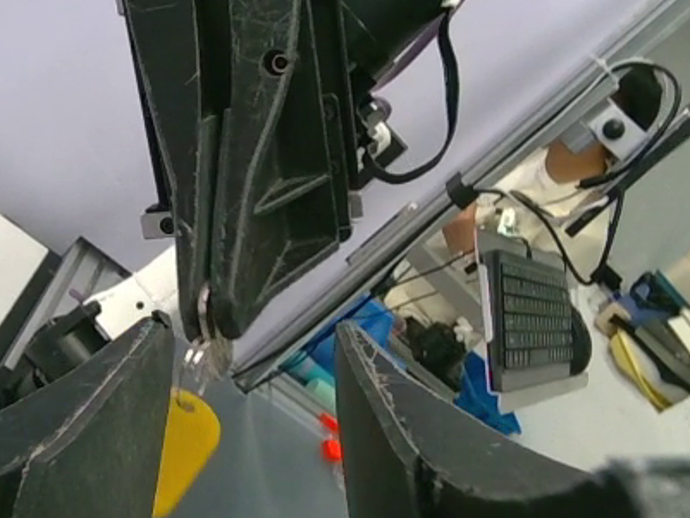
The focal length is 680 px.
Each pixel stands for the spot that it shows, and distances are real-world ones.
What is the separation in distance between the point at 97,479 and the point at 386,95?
0.730m

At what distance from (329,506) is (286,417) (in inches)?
5.43

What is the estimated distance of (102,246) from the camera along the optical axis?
2.837 ft

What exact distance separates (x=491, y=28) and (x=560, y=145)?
0.502ft

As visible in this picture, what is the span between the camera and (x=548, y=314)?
2.783 ft

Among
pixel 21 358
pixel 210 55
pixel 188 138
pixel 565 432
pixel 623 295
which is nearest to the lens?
pixel 188 138

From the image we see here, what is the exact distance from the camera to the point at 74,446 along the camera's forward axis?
0.261ft

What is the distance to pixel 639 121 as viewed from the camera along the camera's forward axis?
76.7 centimetres

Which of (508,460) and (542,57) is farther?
(542,57)

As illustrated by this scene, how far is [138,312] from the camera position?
0.557m

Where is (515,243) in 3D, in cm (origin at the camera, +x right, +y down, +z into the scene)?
(19.2, -1.8, 79.4)

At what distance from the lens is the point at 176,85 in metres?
0.190

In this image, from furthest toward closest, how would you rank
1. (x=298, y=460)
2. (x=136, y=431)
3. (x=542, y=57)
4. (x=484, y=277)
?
1. (x=298, y=460)
2. (x=542, y=57)
3. (x=484, y=277)
4. (x=136, y=431)

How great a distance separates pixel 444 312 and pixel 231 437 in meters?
0.827

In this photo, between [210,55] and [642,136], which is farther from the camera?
[642,136]

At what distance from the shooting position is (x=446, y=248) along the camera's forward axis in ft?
2.883

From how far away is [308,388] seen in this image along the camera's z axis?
1.076 metres

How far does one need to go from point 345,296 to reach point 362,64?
0.577 meters

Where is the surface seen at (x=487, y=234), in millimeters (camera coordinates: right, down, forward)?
(149, -26, 734)

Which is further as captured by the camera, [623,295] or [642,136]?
[623,295]

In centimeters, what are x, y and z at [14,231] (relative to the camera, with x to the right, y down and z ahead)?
(-40.1, -3.3, 78.2)

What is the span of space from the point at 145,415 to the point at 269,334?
810mm

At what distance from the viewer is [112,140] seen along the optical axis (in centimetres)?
79.4
